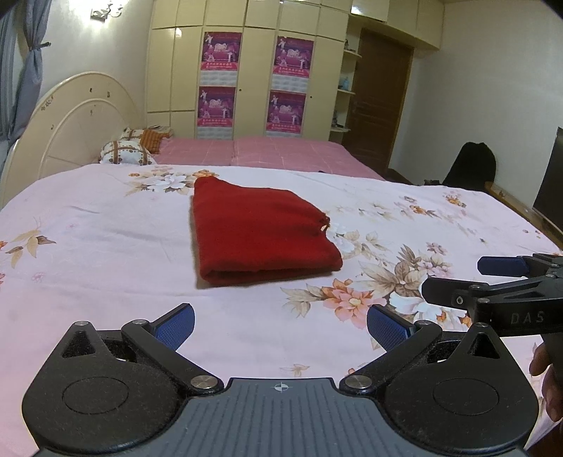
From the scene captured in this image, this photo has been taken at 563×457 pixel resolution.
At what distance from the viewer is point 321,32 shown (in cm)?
207.1

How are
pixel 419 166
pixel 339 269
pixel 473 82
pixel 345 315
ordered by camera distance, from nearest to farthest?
pixel 345 315 → pixel 339 269 → pixel 473 82 → pixel 419 166

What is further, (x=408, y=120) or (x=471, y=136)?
(x=408, y=120)

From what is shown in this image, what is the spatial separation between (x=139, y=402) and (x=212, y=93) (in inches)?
112.20

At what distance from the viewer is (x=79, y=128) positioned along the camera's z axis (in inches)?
44.64

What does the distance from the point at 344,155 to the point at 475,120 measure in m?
1.707

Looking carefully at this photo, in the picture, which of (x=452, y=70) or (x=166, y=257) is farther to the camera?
(x=452, y=70)

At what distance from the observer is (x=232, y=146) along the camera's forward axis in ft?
6.657

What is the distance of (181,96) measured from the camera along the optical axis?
7.475 feet

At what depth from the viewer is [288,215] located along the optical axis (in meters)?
0.468

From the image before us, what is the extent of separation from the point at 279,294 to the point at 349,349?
12.7cm

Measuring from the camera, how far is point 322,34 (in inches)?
82.22

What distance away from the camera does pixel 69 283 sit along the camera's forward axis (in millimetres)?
300

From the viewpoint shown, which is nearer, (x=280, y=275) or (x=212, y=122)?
(x=280, y=275)

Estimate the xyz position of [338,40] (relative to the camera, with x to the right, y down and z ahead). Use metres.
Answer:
(0.606, -2.165, 2.142)

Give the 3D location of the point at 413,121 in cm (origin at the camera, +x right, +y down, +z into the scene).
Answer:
(183.6, -171.5, 307.7)

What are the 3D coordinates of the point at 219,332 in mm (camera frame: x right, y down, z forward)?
(-76, 107, 312)

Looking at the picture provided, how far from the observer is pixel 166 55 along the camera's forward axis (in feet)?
6.476

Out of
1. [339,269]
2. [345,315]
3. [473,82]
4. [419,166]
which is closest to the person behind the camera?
[345,315]

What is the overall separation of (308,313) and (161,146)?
2070 mm

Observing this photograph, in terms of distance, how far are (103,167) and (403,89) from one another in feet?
12.318

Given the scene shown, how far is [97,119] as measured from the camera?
4.366 feet

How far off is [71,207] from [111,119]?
1566 mm
